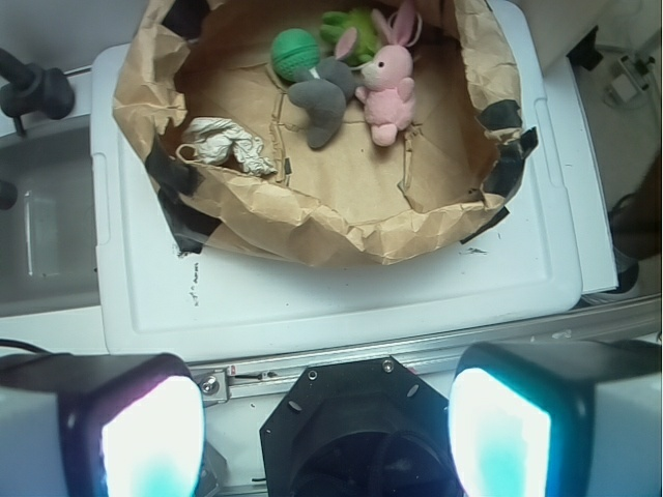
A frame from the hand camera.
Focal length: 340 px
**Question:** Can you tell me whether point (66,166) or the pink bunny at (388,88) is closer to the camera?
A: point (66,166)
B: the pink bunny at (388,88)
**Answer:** B

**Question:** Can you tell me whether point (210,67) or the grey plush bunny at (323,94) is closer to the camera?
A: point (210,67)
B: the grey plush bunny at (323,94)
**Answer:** B

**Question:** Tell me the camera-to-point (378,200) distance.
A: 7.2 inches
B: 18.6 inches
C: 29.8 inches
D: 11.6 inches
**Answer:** D

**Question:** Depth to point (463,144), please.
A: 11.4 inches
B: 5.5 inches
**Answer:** A

